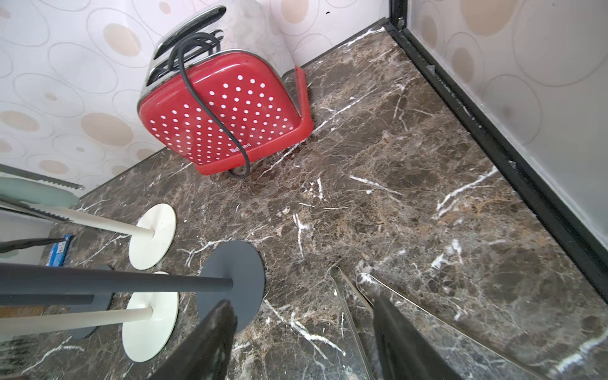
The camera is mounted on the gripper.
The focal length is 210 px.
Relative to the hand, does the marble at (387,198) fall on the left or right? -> right
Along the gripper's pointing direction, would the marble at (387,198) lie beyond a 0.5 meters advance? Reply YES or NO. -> NO
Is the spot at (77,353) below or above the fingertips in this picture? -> below
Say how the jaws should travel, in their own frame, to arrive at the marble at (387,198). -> right 0.124 meters, down 0.067 meters, forward 0.218 meters
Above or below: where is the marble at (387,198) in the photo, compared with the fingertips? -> above
